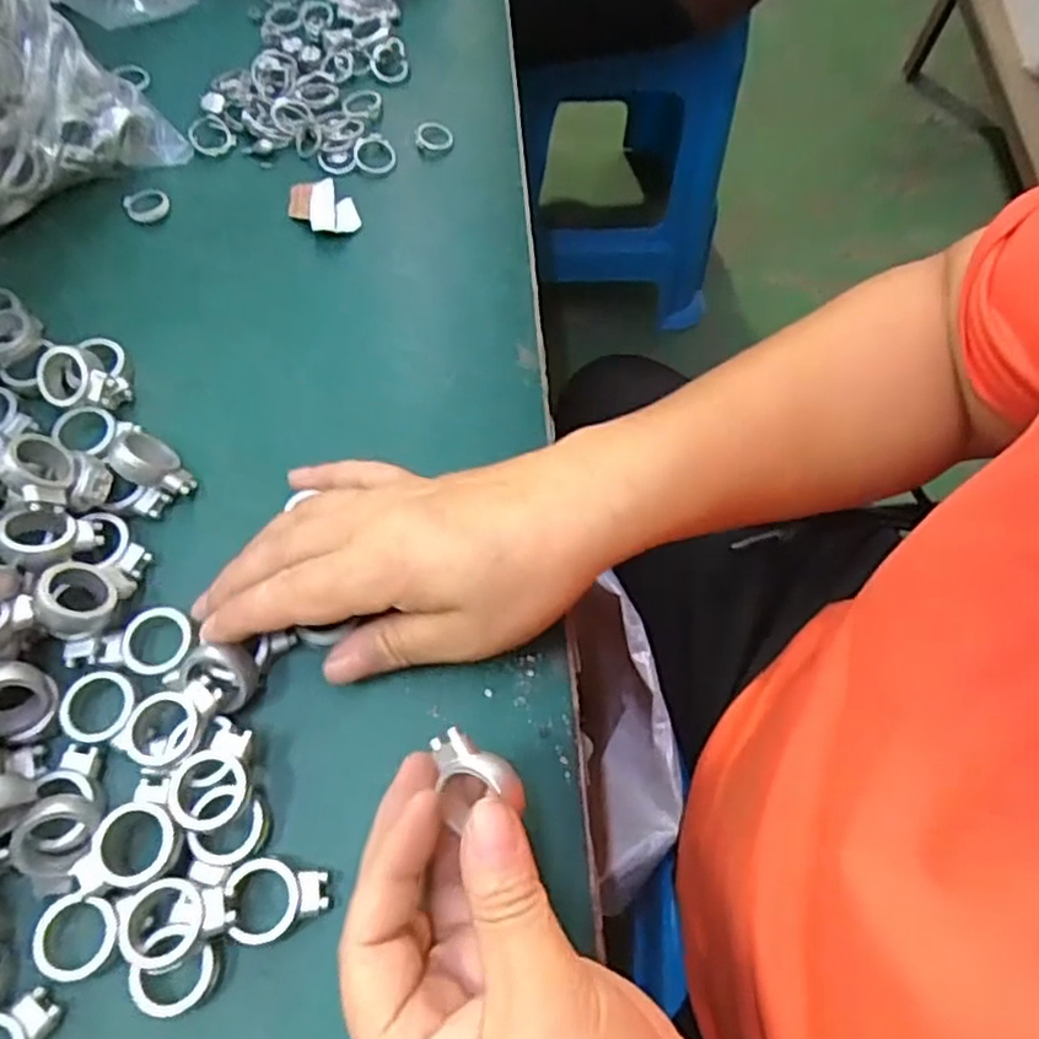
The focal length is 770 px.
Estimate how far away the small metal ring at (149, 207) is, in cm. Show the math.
Edges: (122, 207), (170, 207)
Actual size ≈ 2.4 cm
Size in the image = 170 - 122 = 48 px
Depth = focal length * actual size / size in the image = 770 * 2.4 / 48 = 38.5 cm
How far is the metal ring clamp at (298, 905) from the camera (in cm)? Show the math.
Edges: (225, 897), (331, 897)
Actual size ≈ 3.5 cm
Size in the image = 331 - 225 = 106 px
Depth = focal length * actual size / size in the image = 770 * 3.5 / 106 = 25.4 cm
